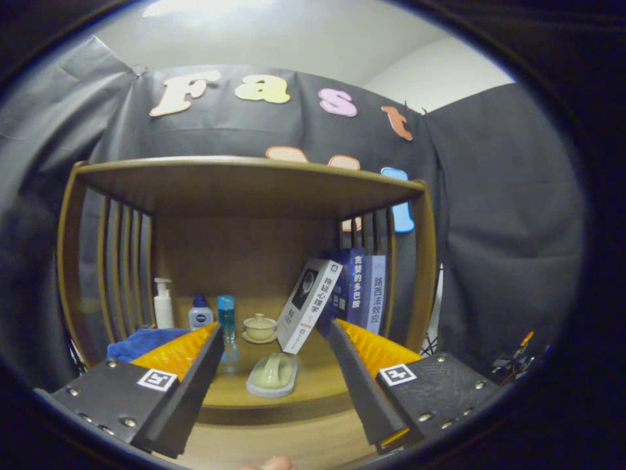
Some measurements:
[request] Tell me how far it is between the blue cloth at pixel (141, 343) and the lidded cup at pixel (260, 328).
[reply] About 26.1 centimetres.
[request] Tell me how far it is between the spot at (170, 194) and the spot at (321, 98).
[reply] About 92.5 centimetres.
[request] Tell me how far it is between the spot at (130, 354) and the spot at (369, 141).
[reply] About 112.2 centimetres.
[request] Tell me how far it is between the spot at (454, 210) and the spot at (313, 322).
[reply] About 103.5 centimetres.
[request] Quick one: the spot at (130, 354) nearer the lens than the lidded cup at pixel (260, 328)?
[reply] Yes.
